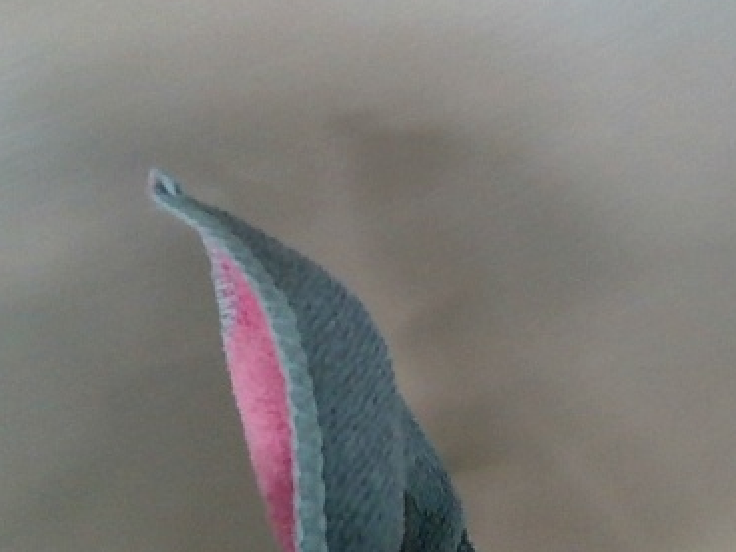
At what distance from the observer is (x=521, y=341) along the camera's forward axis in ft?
0.673

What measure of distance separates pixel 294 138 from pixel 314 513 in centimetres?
10.6

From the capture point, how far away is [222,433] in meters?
0.218

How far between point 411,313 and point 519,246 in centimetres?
3.3

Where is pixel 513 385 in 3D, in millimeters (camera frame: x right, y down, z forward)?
(40, 30, 209)

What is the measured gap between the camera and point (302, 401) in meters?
0.116

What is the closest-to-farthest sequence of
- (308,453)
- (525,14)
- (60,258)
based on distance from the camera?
(308,453) < (525,14) < (60,258)

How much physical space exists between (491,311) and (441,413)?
0.106 ft

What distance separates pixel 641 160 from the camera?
18.9 centimetres

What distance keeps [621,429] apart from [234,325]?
121 mm

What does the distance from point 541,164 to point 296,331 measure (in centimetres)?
9.6

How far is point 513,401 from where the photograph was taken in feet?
0.691

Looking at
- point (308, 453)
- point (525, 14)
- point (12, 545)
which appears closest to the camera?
point (308, 453)

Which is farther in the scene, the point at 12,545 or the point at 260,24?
the point at 12,545

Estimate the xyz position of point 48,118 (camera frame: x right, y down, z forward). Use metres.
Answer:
(-0.078, -0.039, 0.193)

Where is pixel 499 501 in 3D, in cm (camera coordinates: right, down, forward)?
(3.8, 6.4, 22.0)

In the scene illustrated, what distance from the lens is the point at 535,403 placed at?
0.211 meters

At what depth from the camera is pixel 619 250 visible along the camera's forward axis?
0.196m

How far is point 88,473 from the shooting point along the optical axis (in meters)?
0.224

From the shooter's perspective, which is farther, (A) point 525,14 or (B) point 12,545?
(B) point 12,545

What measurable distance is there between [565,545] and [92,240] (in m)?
0.157

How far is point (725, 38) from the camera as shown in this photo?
179 mm

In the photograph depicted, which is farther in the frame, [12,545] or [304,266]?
[12,545]
